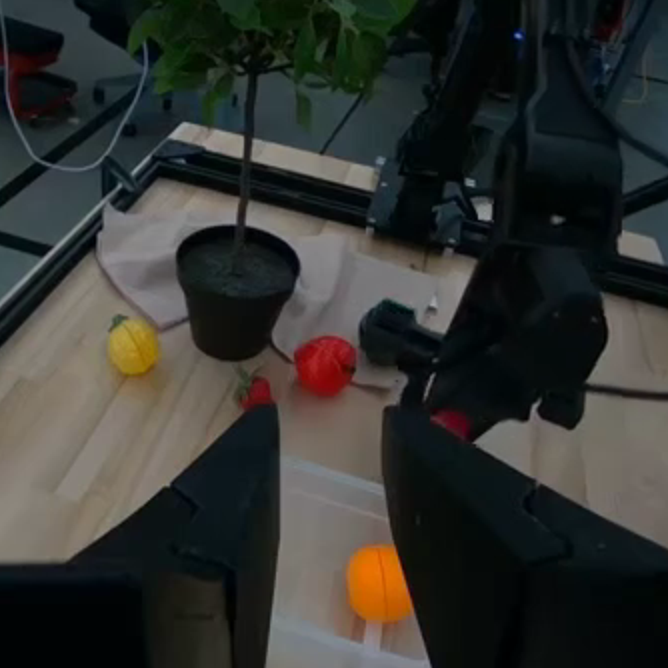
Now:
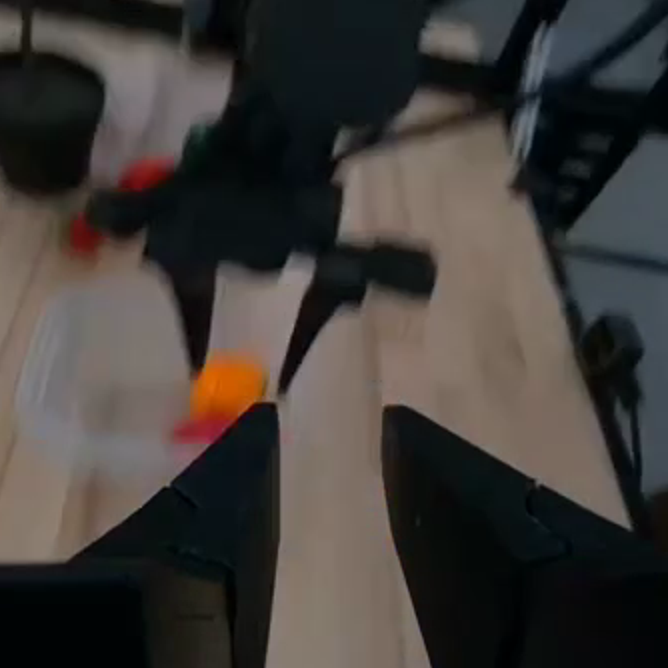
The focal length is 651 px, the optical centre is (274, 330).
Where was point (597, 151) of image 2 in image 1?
out of view
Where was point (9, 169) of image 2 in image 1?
[202, 331]
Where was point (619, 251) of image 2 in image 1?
out of view
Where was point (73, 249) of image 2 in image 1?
[247, 409]
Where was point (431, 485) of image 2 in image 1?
on the gripper
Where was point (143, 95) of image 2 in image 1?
[328, 274]
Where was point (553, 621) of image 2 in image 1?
on the gripper
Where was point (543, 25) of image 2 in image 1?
out of view
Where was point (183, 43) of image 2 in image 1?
[368, 229]
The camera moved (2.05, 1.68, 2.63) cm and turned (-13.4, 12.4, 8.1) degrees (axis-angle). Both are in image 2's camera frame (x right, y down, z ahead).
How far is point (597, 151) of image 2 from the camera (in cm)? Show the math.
In image 1: out of view, so can't triangulate
Depth ≈ 90.5 cm
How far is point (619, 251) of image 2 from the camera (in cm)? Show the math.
In image 1: out of view, so can't triangulate
Depth ≈ 212.1 cm
